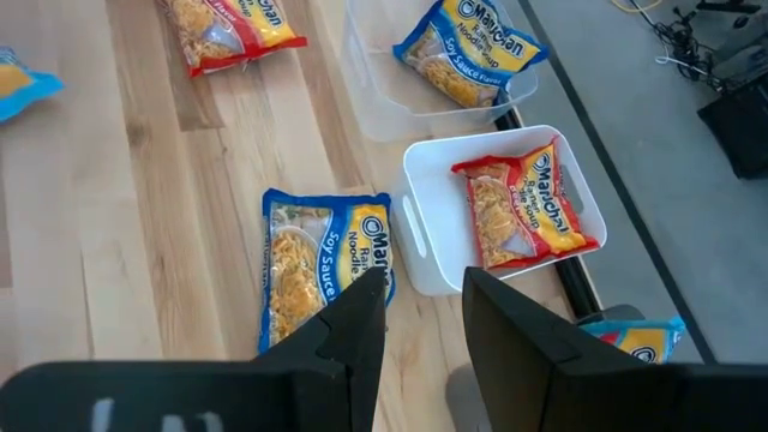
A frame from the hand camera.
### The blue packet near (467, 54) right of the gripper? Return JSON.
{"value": true}

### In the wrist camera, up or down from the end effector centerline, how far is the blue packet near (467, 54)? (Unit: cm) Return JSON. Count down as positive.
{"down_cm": -7.6}

